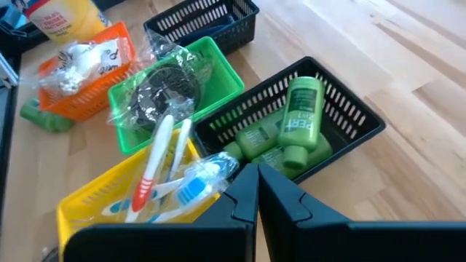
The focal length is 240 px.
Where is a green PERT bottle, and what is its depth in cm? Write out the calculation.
Pixel: (298, 137)
Endpoints: (283, 119), (320, 126)
Apparent size = √((320 − 283)² + (126 − 119)²) = 38 px
Real size ≈ 3.5 cm
Distance from the camera = focal length × real size / apparent size = 240 × 3.5 / 38 = 22.1 cm
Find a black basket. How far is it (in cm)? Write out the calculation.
Pixel: (194, 14)
Endpoints: (144, 27), (254, 27)
Apparent size = 254 − 144 = 110 px
Real size ≈ 17.5 cm
Distance from the camera = focal length × real size / apparent size = 240 × 17.5 / 110 = 38.2 cm
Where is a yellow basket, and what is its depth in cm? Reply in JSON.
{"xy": [80, 207], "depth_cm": 25.1}
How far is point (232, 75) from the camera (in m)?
0.269
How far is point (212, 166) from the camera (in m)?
0.196
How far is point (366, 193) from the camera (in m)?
0.232
